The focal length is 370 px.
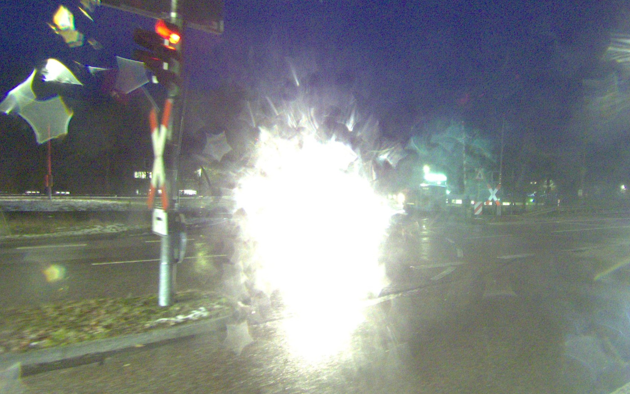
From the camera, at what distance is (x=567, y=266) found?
807 centimetres

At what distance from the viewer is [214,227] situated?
14.3 m

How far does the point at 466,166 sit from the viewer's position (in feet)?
73.5

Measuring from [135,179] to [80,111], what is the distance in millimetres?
44941

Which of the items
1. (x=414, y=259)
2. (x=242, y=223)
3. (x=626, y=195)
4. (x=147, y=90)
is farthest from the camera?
(x=626, y=195)

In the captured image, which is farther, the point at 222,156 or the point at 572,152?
the point at 222,156

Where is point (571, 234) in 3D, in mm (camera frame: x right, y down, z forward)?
(10055, 1402, 14655)

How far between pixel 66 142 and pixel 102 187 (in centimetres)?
782

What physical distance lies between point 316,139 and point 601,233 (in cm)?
4519

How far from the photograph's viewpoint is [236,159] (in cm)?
5305

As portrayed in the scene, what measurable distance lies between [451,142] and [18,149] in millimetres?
49822

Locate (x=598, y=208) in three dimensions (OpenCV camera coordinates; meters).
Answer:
(27.45, 1.04, 36.29)

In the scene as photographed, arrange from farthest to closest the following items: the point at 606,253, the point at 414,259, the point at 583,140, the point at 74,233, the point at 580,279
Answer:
the point at 583,140
the point at 74,233
the point at 606,253
the point at 414,259
the point at 580,279

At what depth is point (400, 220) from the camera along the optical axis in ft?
64.6

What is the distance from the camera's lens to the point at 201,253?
345 inches

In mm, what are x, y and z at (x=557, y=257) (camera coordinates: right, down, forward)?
(5784, 1394, 8940)

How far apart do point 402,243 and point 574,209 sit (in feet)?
101

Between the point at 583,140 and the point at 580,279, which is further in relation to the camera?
the point at 583,140

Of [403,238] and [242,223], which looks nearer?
[403,238]

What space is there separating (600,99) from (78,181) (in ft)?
165

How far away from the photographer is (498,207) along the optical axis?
2181 centimetres

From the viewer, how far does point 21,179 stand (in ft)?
137

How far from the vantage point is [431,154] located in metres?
23.1
